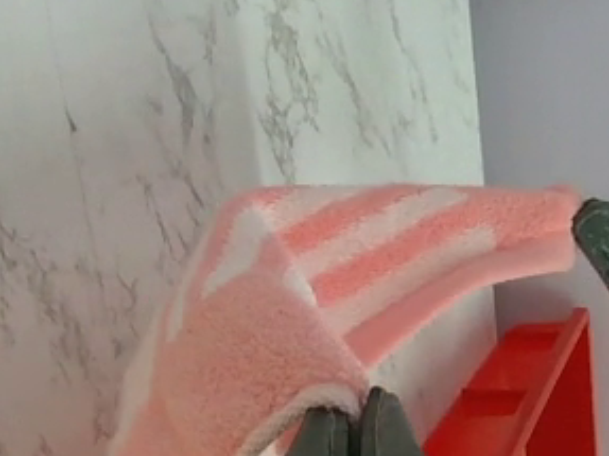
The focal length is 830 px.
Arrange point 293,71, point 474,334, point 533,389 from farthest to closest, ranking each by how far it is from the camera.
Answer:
point 474,334 > point 533,389 > point 293,71

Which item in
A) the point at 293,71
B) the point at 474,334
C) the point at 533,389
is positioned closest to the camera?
the point at 293,71

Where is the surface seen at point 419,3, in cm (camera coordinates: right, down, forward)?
(8.6, -16.6, 62.7)

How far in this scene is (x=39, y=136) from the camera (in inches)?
11.45

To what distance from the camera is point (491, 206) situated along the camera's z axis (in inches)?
9.95

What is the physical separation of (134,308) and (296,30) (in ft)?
0.649

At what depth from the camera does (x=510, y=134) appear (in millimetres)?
811

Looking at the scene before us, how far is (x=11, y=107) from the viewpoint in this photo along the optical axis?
281mm

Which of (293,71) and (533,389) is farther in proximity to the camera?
(533,389)

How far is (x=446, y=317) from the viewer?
656 mm

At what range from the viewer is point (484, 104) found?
81.6cm

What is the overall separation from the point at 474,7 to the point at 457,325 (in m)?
0.316

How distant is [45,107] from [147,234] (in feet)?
0.217

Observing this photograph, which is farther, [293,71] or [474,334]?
[474,334]

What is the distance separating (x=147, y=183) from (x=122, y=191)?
1.6 centimetres

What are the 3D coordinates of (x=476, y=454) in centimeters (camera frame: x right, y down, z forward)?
(11.5, 15.2, 54.0)

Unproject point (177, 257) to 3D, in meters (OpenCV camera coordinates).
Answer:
(-0.052, 0.013, 0.352)

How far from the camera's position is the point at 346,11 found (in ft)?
1.684

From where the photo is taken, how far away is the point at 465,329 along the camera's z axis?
0.701 meters

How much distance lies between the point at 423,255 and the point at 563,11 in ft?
1.973

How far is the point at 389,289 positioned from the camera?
0.235 metres

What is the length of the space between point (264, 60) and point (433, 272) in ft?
0.703
